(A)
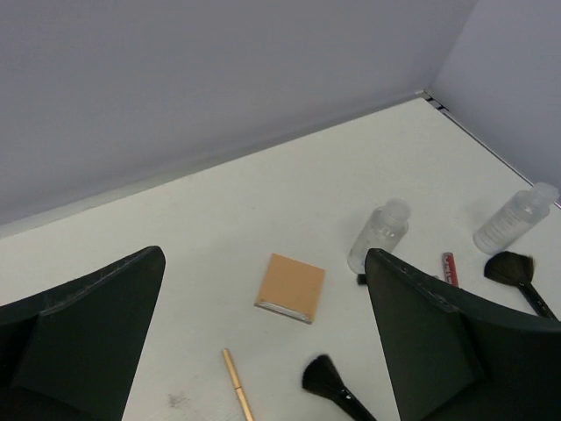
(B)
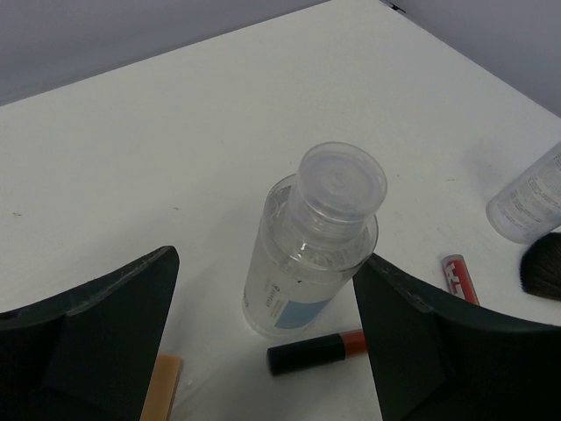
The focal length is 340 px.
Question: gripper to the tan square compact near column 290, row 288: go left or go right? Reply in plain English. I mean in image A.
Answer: The tan square compact near column 290, row 288? right.

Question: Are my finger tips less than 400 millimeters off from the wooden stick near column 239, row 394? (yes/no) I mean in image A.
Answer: Yes

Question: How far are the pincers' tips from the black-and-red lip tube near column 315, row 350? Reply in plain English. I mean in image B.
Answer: Around 60 millimeters to the black-and-red lip tube near column 315, row 350.

